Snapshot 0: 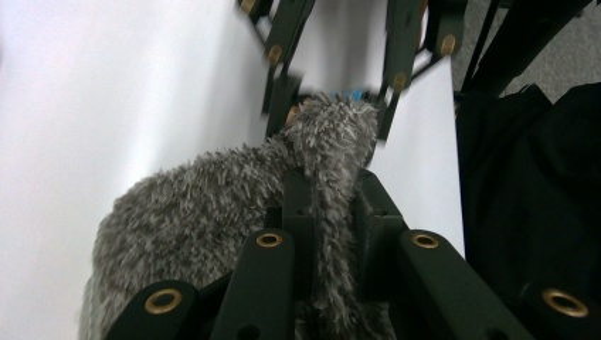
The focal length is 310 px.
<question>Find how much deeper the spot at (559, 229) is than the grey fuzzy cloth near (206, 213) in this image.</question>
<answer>Looks like 14.2 cm.</answer>
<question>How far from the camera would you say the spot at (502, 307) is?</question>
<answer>Maybe 5.0 cm.</answer>
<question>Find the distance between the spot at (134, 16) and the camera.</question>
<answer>It's roughly 21.6 cm from the lens.</answer>
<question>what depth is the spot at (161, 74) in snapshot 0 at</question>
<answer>20.5 cm from the camera.</answer>
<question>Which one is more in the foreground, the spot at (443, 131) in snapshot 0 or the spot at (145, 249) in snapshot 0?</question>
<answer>The spot at (145, 249) in snapshot 0, I think.</answer>
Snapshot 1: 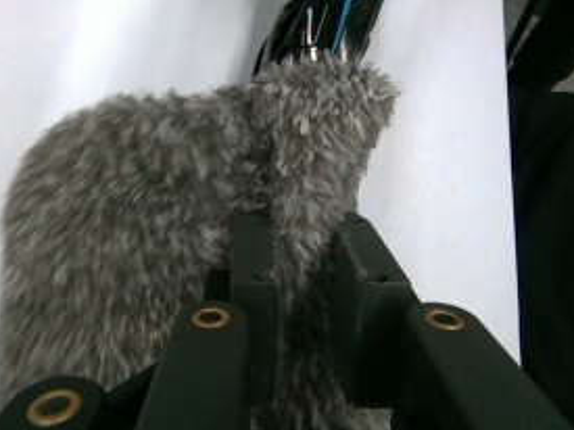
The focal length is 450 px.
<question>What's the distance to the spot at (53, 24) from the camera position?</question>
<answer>Somewhere near 19.2 cm.</answer>
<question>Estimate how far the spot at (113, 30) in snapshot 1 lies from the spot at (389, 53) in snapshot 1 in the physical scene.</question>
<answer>Best guess: 12.9 cm.</answer>
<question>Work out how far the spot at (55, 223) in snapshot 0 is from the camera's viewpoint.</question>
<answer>Roughly 17.7 cm from the viewpoint.</answer>
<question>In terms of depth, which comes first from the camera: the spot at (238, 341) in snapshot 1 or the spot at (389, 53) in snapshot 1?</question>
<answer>That would be the spot at (238, 341) in snapshot 1.</answer>
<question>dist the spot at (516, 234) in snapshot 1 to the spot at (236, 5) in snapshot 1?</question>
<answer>Estimated: 20.9 cm.</answer>
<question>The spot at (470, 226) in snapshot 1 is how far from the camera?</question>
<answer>The camera is 20.1 cm from the spot at (470, 226) in snapshot 1.</answer>
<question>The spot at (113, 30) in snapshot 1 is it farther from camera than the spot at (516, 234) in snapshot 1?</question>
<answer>no</answer>
